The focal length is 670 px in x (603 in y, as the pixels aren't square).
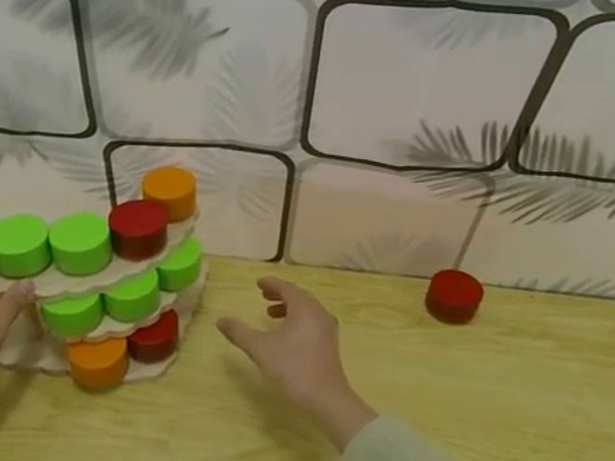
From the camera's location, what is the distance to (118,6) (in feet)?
1.647

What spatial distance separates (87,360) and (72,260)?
3.83 inches

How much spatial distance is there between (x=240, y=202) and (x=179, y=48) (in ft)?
0.712

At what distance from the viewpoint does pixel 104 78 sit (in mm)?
564

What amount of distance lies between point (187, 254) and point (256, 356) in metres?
0.131

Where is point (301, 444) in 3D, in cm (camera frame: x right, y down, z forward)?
(-0.8, 20.4, 62.8)

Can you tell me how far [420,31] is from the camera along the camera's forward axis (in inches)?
20.52

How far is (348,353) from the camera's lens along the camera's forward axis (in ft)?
2.266

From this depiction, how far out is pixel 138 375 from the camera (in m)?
0.649

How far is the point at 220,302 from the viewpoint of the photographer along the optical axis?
2.345 ft

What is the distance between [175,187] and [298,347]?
0.678ft

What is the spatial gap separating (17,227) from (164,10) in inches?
9.77

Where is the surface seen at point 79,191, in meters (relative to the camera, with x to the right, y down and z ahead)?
(-0.241, -0.044, 0.685)

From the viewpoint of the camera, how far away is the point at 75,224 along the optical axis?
58.2cm

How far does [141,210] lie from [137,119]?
9.7cm

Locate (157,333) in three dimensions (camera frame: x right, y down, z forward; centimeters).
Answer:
(-14.2, 10.7, 64.0)

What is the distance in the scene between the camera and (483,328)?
2.422 feet

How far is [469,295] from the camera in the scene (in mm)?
732
